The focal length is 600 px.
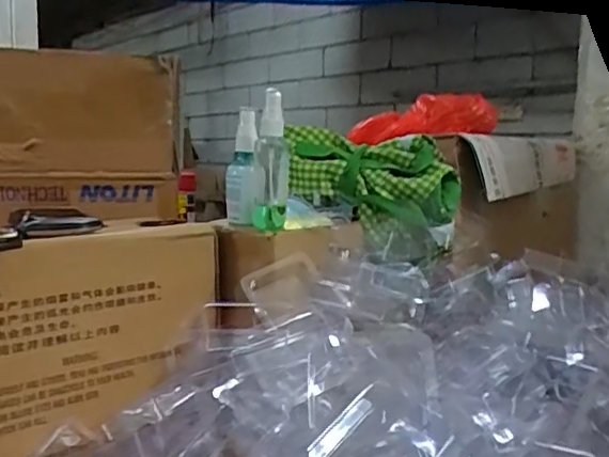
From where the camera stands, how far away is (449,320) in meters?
0.601

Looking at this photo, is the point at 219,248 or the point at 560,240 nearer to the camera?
the point at 219,248

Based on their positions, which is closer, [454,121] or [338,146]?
[338,146]

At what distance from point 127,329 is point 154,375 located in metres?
0.054

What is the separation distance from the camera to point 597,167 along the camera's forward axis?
0.970 metres

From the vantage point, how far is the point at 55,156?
30.16 inches

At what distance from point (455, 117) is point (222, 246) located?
0.380 metres

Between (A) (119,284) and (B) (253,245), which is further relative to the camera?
(B) (253,245)

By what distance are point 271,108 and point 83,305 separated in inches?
10.06

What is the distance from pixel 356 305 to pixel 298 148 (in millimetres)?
253

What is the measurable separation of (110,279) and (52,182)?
0.301m

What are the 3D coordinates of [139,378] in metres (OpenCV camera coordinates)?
(-0.155, 0.141, 0.565)

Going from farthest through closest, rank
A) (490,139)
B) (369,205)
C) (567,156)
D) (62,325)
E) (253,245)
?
1. (567,156)
2. (490,139)
3. (369,205)
4. (253,245)
5. (62,325)

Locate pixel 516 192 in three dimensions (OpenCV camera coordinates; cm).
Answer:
(28.0, -4.7, 79.3)

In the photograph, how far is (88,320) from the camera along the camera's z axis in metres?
0.527

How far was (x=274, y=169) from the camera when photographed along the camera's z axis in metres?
0.614

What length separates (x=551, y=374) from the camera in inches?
20.26

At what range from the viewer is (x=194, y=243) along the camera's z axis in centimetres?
58.9

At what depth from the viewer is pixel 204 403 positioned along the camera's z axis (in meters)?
0.485

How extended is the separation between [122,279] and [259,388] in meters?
0.156

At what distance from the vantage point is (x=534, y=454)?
1.470 ft

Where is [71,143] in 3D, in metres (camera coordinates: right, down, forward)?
(-0.297, -0.108, 0.764)

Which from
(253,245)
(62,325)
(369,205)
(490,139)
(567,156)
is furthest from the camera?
(567,156)
